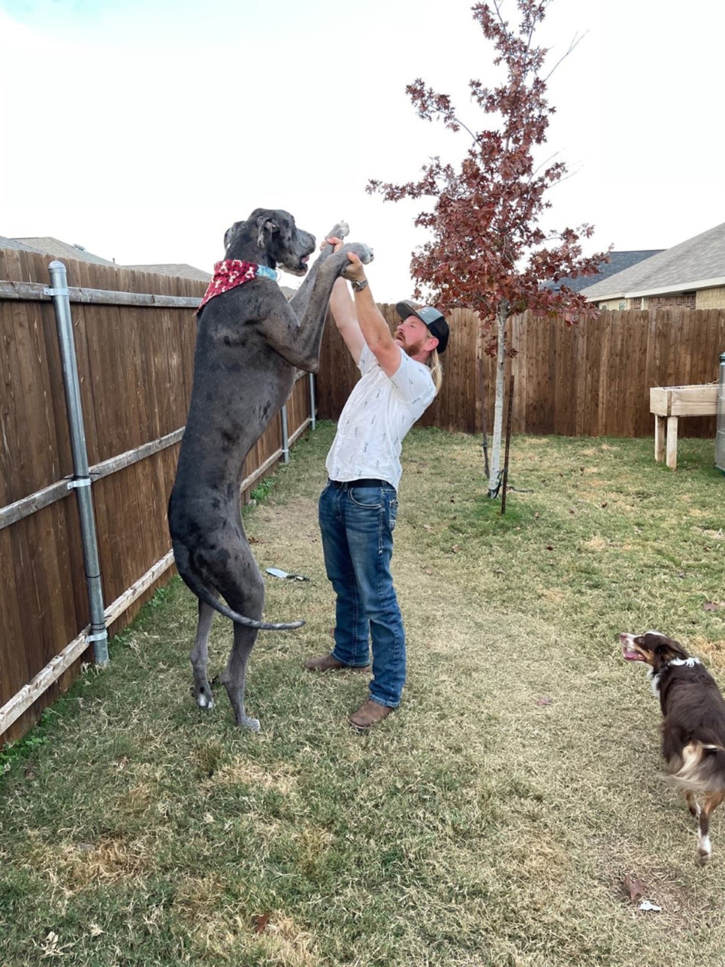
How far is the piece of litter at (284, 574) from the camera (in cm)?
545.3
